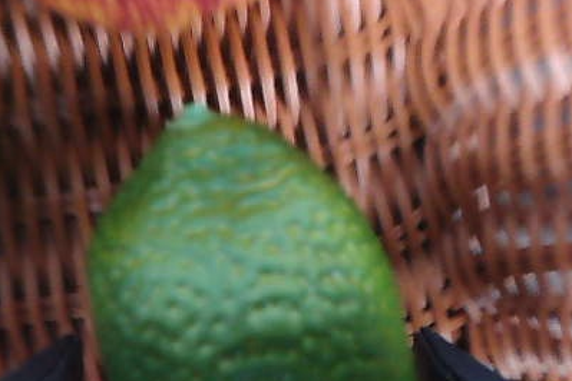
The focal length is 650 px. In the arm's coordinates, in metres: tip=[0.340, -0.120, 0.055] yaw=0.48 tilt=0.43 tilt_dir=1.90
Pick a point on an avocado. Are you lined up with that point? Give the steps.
Avocado: pixel (254, 328)
Spot straight below the gripper: (255, 350)
Gap right in the picture ≈ -0.003 m
Gap up in the picture ≈ 0.008 m
Picture right, in the arm's axes = (cos(yaw), sin(yaw)) = (cos(0.48), sin(0.48)) = (0.887, 0.462)
Picture up, in the arm's axes = (-sin(yaw), cos(yaw)) = (-0.462, 0.887)
Move = gap right × picture right + gap up × picture up = -0.003 × (0.887, 0.462) + 0.008 × (-0.462, 0.887) = (-0.006, 0.006) m
Target = tip + move = (0.340, -0.120) + (-0.006, 0.006) = (0.334, -0.114) m
Distance to move = √((-0.006)² + 0.006²) = 0.008 m
Lined up (within 0.02 m)? 0.008 < 0.02, so yes
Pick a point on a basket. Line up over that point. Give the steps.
Basket: pixel (526, 138)
Spot straight below the gripper: (255, 350)
Gap right in the picture ≈ 0.053 m
Gap up in the picture ≈ 0.040 m
Picture right, in the arm's axes = (cos(yaw), sin(yaw)) = (cos(0.48), sin(0.48)) = (0.887, 0.462)
Picture up, in the arm's axes = (-sin(yaw), cos(yaw)) = (-0.462, 0.887)
Move = gap right × picture right + gap up × picture up = 0.053 × (0.887, 0.462) + 0.040 × (-0.462, 0.887) = (0.029, 0.060) m
Target = tip + move = (0.340, -0.120) + (0.029, 0.060) = (0.369, -0.060) m
Distance to move = √(0.029² + 0.060²) = 0.067 m
Lined up to begin with (within 0.02 m)? 0.067 ≥ 0.02, so no
